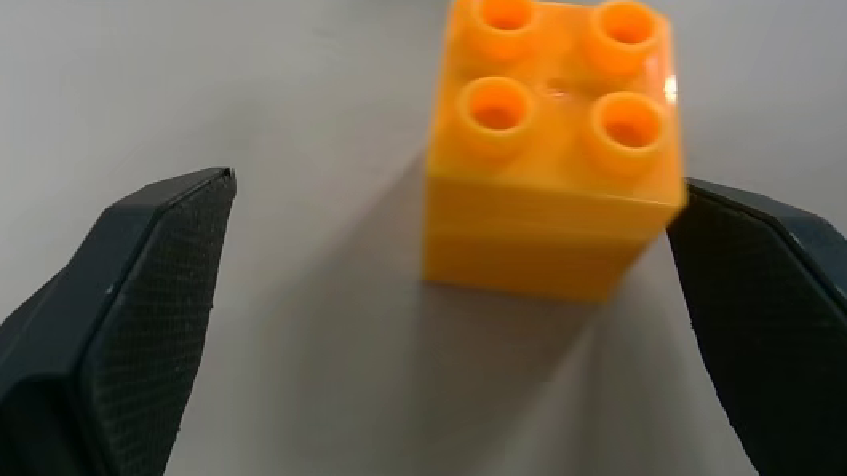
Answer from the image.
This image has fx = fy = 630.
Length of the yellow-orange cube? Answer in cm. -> 4.6cm
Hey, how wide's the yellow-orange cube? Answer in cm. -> 3.0cm
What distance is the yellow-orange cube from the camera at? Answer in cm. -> 7.8cm
